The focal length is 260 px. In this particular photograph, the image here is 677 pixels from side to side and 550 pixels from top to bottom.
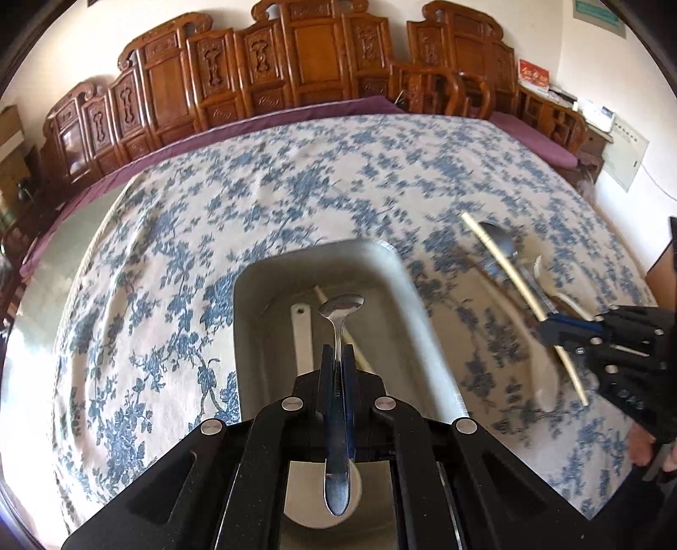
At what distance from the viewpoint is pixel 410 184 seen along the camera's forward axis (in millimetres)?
336

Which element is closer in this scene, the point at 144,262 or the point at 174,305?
the point at 174,305

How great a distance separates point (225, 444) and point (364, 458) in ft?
0.139

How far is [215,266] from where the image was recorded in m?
0.265

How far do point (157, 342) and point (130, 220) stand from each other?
29.6 cm

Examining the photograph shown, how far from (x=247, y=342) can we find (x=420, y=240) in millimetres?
203

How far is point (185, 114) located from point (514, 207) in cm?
131.3

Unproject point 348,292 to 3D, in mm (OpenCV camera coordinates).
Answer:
(9, 4, 232)

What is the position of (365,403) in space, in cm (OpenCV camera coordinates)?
(1.0, 4.0, 8.4)

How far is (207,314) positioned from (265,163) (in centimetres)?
29.3

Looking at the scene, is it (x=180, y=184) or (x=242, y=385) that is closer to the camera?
(x=242, y=385)

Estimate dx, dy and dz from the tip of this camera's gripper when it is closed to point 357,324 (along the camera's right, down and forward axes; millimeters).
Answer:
(16, -4, 84)

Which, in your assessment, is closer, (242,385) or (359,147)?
(242,385)

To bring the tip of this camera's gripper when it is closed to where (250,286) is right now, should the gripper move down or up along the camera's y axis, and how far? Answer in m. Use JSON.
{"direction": "up", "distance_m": 0.036}

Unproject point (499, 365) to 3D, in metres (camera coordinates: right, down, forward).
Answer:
(0.138, 0.066, 0.185)

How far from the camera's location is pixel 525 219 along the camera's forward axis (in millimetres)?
293

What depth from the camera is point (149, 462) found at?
0.142 meters

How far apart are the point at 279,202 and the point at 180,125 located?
1089mm

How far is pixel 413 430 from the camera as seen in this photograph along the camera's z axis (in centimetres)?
6.8

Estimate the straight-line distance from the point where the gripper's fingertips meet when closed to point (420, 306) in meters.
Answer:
0.065

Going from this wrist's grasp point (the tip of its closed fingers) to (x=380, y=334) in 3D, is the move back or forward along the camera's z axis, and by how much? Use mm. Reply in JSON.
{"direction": "forward", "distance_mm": 78}

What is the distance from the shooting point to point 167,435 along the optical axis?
160 mm

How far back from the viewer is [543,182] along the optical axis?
0.360m

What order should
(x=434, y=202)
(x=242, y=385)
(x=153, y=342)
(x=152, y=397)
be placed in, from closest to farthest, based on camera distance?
(x=242, y=385)
(x=152, y=397)
(x=153, y=342)
(x=434, y=202)

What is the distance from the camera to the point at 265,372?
0.631 ft

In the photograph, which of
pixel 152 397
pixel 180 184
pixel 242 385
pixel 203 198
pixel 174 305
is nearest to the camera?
pixel 242 385

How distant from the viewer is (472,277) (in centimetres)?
23.9
